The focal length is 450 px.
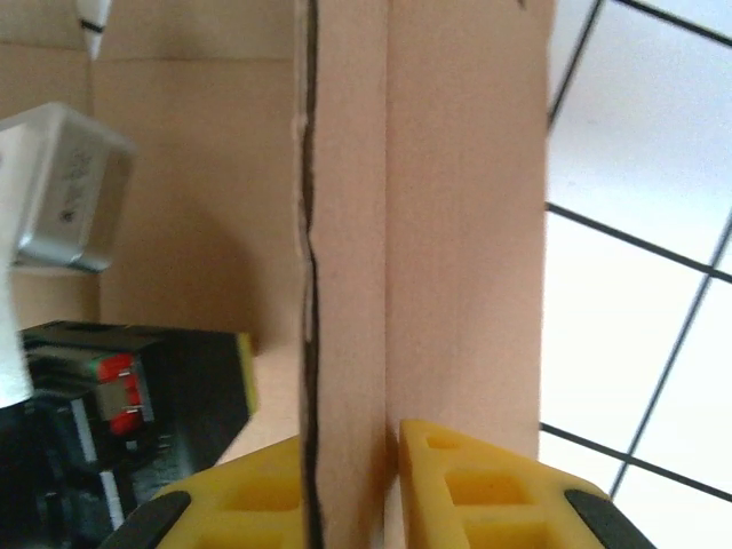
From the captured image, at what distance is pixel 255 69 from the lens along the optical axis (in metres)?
0.207

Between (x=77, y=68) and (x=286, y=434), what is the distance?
19.8 cm

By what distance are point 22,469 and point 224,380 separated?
64mm

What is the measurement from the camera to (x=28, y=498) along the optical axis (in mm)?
107

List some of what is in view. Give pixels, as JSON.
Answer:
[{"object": "upright doubled cardboard wall", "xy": [350, 229]}]

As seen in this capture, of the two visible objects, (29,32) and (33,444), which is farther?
(29,32)

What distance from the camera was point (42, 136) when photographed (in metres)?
0.115

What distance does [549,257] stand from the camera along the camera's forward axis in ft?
0.705

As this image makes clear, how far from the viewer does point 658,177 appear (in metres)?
0.212

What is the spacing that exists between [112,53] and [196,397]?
167 mm

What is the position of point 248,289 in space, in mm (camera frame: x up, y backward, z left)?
(-5, -214, 55)

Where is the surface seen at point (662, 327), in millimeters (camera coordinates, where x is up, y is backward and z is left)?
(-23, -217, -144)

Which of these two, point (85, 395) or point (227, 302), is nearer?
point (85, 395)

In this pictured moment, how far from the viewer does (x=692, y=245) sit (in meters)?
0.214

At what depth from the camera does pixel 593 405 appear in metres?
0.220

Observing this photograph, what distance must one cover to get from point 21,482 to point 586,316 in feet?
0.723

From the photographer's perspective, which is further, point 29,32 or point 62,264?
point 29,32

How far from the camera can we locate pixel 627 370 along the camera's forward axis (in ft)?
0.717
